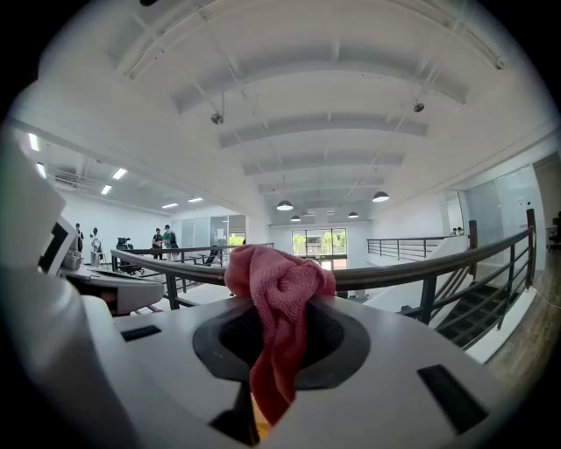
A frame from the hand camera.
Let me know whether the cloth is farther from the camera than 5cm. Yes
